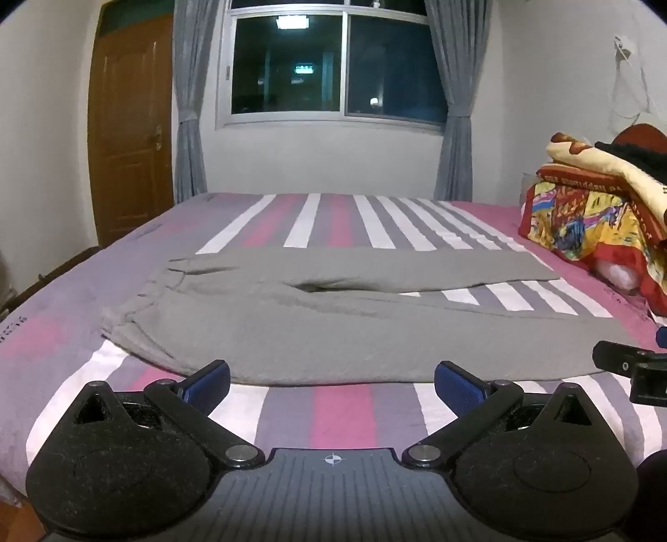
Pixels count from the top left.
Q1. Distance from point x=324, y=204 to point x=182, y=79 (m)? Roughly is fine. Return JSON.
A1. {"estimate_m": 1.2}

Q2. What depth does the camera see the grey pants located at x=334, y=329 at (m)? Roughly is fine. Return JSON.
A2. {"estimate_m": 0.4}

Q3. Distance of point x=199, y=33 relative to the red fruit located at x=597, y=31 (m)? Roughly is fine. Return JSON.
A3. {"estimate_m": null}

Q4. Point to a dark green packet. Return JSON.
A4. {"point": null}

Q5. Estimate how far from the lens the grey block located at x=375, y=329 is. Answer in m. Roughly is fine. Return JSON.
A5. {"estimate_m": null}

